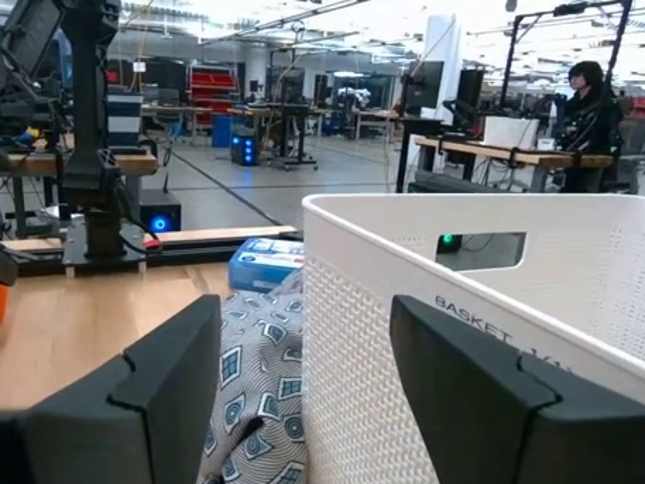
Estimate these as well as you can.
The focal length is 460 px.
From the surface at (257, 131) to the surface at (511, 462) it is 5.62 m.
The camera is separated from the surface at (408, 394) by 0.10 m.
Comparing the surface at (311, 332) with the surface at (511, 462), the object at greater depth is the surface at (311, 332).
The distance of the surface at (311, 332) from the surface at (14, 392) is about 0.34 m.
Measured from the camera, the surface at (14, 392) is 0.39 m away.
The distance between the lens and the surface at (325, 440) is 0.23 m.
